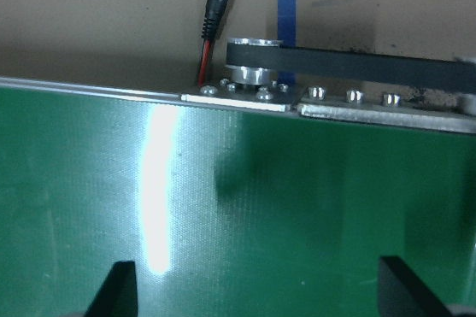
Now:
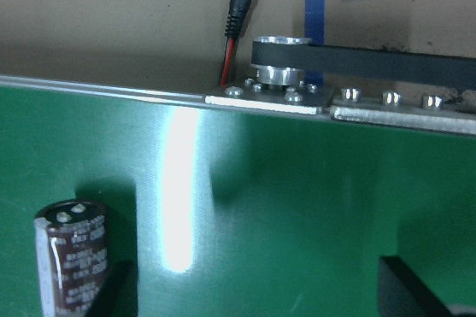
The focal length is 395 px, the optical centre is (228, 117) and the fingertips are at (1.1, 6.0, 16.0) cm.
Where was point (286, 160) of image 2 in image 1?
[258, 154]
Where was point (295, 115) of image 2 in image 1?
[265, 112]
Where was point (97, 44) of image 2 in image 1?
[77, 44]
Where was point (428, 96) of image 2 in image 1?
[388, 94]
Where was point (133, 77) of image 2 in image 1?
[112, 77]
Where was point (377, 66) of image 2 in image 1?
[345, 67]
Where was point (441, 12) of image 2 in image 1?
[404, 16]
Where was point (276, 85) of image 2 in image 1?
[249, 85]
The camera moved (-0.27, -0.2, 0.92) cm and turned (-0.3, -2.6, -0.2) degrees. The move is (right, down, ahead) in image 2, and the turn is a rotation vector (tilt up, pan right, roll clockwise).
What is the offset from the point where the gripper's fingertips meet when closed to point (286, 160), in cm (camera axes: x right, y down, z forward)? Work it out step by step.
Match in image 1: (258, 154)
Lens distortion: small
Corrected for the turn = (258, 154) rotated by (0.3, 2.6, 0.2) degrees = (276, 152)
Shift in x = 276 − 286 = -10 px
Pixels from centre = 276 − 228 = 48 px
Depth = (focal length × move right − pixels from centre × move ahead) / shift = (395 × (-0.27) − 48 × 0.92) / (-10) = (-106.65 − 44.16) / (-10) = -150.81 / (-10) = 15.1 cm
Right of the camera = (x − centre x) × depth / focal length = (286 − 228) × 15.1 / 395 = 2.2 cm
Down from the camera = (y − centre y) × depth / focal length = (160 − 117) × 15.1 / 395 = 1.6 cm
From the fingertips = (right, down, depth) − fingertips = (2.2, 1.6, 15.1) − (1.1, 6.0, 16.0) = (1.1, -4.4, -0.9) cm
Between the fingers? no
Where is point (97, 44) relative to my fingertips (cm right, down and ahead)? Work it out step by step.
Match in image 1: (77, 44)
Lens distortion: small
Corrected for the turn = (77, 44) rotated by (0.3, 2.6, 0.2) degrees = (97, 43)
Shift in y = 43 − 44 = -1 px, too small to triangulate
Depth by eye ≈ 24.6 cm
Right of the camera = (x − centre x) × depth / focal length = (97 − 228) × 24.6 / 395 = -8.2 cm
Down from the camera = (y − centre y) × depth / focal length = (44 − 117) × 24.6 / 395 = -4.5 cm
From the fingertips = (right, down, depth) − fingertips = (-8.2, -4.5, 24.6) − (1.1, 6.0, 16.0) = (-9.3, -10.5, 8.6) cm
Between the fingers? no
